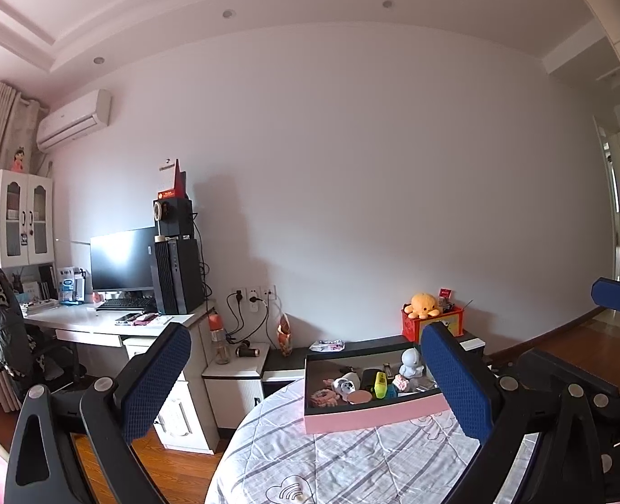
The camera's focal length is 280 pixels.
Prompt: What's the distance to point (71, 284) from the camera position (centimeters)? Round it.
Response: approximately 151 cm

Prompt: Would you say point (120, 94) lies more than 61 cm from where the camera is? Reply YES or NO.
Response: YES

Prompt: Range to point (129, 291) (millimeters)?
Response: approximately 1416 mm

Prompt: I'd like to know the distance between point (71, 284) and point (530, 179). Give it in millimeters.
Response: approximately 3574 mm

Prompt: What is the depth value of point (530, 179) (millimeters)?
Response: approximately 1596 mm

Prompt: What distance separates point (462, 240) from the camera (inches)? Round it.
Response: approximately 63 in

